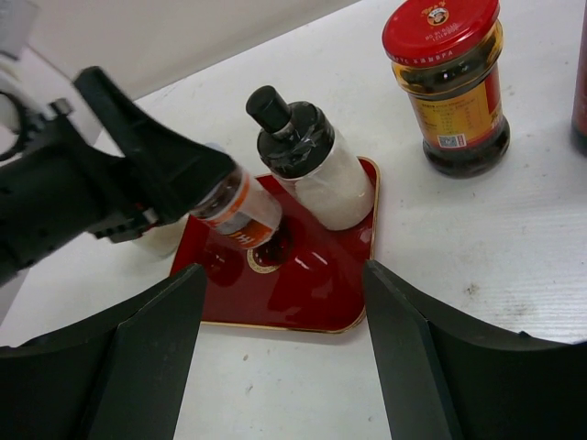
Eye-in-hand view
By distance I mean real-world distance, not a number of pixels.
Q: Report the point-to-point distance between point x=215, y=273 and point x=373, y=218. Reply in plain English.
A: It comes to 18.7 centimeters.
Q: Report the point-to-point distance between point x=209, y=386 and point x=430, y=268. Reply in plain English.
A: It comes to 22.4 centimeters.
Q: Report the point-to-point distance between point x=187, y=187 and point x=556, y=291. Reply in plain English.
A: It comes to 25.3 centimeters.
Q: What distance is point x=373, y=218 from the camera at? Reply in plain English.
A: 30.8 centimeters from the camera.
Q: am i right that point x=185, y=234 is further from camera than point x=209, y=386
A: yes
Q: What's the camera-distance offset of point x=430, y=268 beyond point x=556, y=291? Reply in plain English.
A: Around 4.9 centimeters deeper.
